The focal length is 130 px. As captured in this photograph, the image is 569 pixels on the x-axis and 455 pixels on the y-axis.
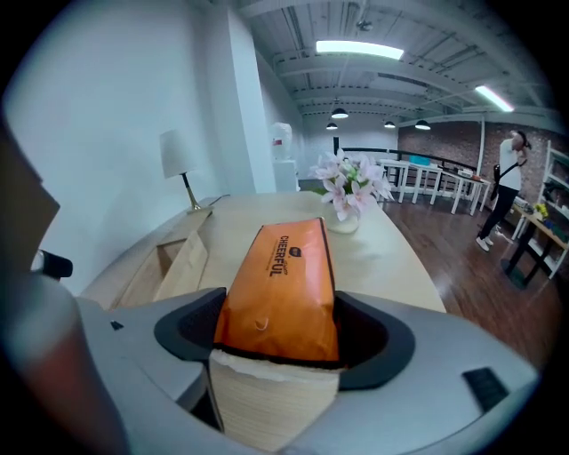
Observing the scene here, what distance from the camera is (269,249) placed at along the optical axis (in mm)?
127

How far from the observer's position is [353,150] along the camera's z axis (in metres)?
2.42

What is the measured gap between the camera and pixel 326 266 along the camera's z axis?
0.346 ft

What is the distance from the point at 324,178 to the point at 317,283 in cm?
23.9

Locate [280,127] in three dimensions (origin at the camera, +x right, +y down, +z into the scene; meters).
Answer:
(-0.026, -1.120, 1.327)

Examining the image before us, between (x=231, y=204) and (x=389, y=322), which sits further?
(x=231, y=204)

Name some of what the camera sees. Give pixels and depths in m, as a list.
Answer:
- pack (283, 285): 0.098 m

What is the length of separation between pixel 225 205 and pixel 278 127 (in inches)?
49.32

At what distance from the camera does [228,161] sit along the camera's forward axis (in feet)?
3.25

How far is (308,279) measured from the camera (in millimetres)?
99

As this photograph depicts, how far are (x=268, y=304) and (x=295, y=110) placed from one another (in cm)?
542.3

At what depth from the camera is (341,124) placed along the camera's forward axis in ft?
12.91

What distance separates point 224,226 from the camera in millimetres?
448

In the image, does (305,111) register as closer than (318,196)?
No

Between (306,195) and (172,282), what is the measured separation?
565mm

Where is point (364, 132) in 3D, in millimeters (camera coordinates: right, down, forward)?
(2963, -3363, 3825)

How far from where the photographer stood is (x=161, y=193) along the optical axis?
56.3 centimetres

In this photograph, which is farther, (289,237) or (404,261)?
(404,261)
